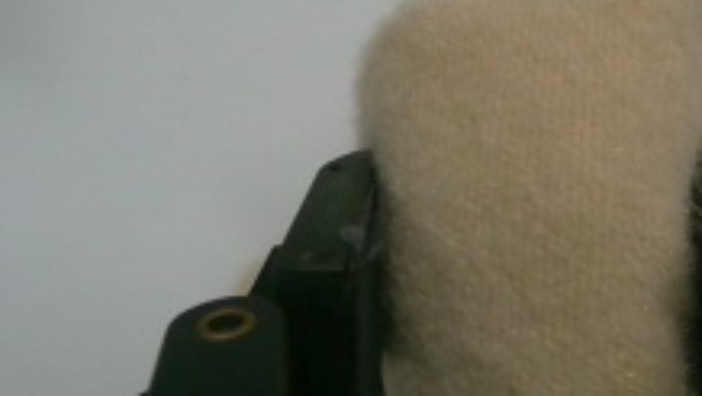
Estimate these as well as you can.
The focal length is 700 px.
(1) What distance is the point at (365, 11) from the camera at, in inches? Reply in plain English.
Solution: From the lens, the point at (365, 11) is about 8.3 inches away.
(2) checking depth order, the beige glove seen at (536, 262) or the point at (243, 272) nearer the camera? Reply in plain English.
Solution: For the beige glove seen at (536, 262) versus the point at (243, 272), closer to the camera is the beige glove seen at (536, 262).
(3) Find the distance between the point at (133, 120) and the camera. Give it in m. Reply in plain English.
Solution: The distance from the camera to the point at (133, 120) is 0.202 meters.
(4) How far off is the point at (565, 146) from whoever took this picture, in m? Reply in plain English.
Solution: The distance from the camera to the point at (565, 146) is 0.077 meters.
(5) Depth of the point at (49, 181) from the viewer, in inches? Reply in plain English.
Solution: In this image, the depth of the point at (49, 181) is roughly 7.8 inches.
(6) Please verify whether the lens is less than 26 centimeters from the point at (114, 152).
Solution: Yes.
